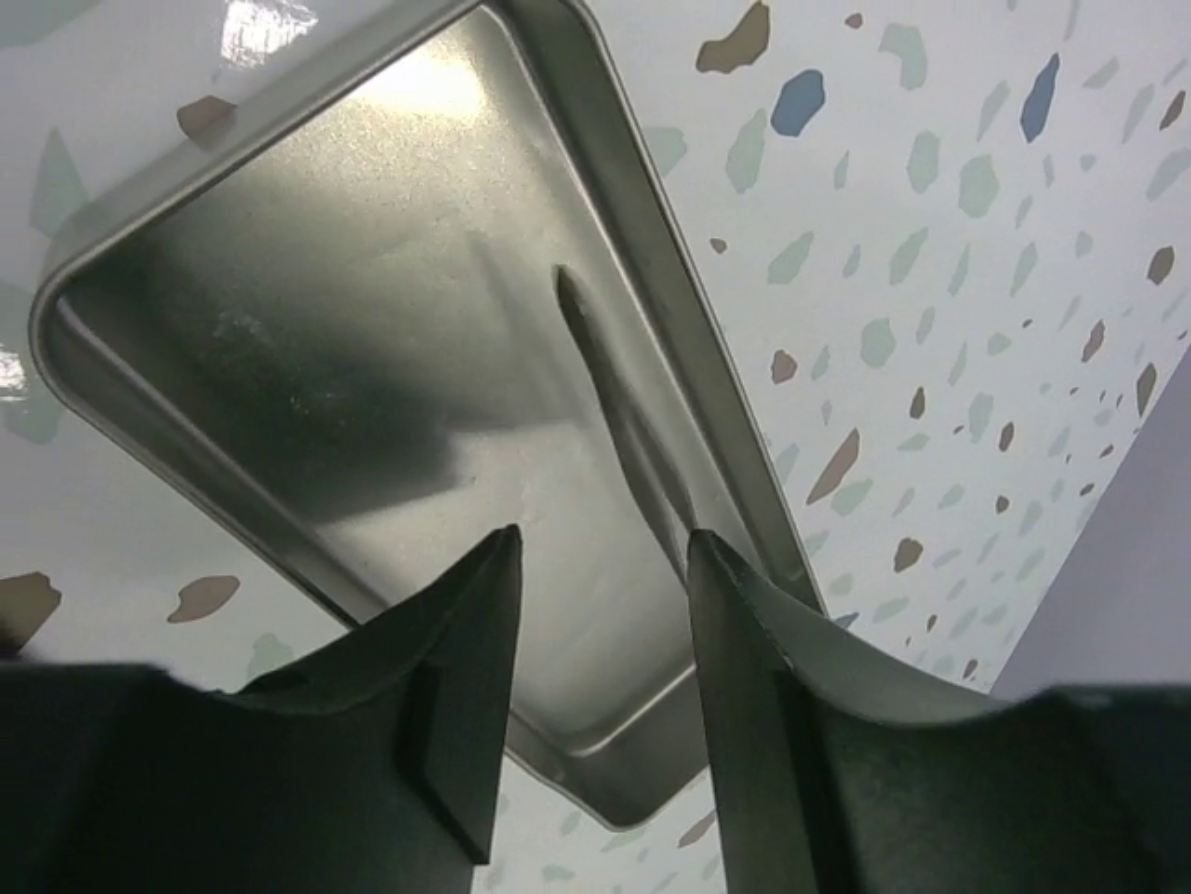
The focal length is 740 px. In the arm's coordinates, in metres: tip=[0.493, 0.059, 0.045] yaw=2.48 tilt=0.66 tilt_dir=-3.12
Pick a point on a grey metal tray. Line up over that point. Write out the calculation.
Grey metal tray: at (321, 330)
Where the gripper would land: (539, 484)
Offset right in the image ≈ -0.042 m
Offset up in the image ≈ 0.046 m
Image right, in the arm's axes = (cos(yaw), sin(yaw)) = (cos(2.48), sin(2.48)) = (-0.789, 0.614)
Image up, in the arm's axes = (-sin(yaw), cos(yaw)) = (-0.614, -0.789)
Move = offset right × image right + offset up × image up = -0.042 × (-0.789, 0.614) + 0.046 × (-0.614, -0.789) = (0.005, -0.062) m
New position = tip + move = (0.493, 0.059) + (0.005, -0.062) = (0.498, -0.003) m
Length of the move = √(0.005² + (-0.062)²) = 0.062 m
Lined up to begin with (within 0.02 m)? 0.062 ≥ 0.02, so no
